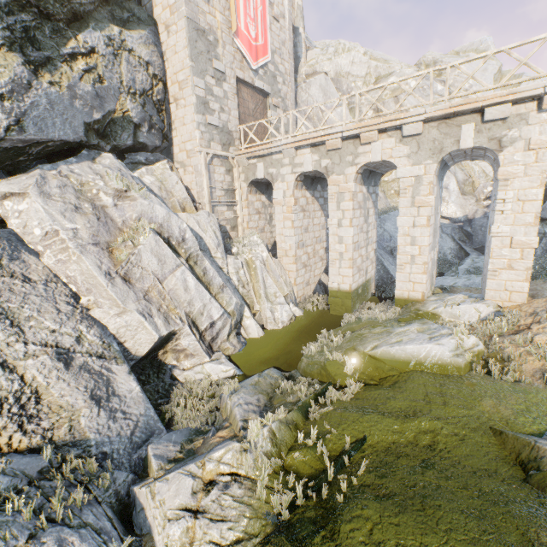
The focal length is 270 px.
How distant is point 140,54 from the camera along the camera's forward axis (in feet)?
38.2

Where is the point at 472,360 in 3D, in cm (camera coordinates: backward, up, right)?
(-687, -218, 499)

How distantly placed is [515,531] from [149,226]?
400 inches

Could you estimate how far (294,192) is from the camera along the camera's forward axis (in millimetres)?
13570

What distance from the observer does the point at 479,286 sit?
12781 millimetres

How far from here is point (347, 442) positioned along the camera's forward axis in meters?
5.37

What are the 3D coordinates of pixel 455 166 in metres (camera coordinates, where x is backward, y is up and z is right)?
(-22.83, 8.95, 15.16)

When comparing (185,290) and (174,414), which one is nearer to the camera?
(174,414)

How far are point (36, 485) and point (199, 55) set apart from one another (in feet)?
51.7

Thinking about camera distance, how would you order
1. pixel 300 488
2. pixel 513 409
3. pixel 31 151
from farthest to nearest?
pixel 31 151 → pixel 513 409 → pixel 300 488

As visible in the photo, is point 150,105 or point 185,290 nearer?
point 185,290

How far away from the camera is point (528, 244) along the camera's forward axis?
29.0 ft

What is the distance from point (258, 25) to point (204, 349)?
1773cm

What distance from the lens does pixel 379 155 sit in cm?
1079

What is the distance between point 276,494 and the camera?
452 centimetres

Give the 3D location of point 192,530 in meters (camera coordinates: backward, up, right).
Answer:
(-4.35, -4.09, -1.29)

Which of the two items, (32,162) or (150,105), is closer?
(32,162)

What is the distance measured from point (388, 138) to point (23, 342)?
12.9 meters

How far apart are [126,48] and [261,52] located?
314 inches

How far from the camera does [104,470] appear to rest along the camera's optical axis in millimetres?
5723

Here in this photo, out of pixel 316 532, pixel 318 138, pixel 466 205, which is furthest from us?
pixel 466 205

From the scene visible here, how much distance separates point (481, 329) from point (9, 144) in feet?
47.8

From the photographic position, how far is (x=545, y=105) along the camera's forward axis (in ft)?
25.9
